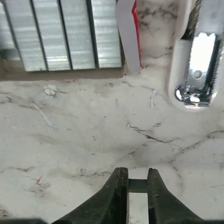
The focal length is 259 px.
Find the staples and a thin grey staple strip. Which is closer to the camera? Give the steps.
Staples: pixel (49, 32), depth ≈ 12.8 cm
Thin grey staple strip: pixel (137, 185), depth ≈ 15.9 cm
Compare the depths: 12.8 < 15.9
Closer to the camera: staples
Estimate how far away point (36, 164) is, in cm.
17.2
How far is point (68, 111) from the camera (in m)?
0.15
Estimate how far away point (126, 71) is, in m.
0.14
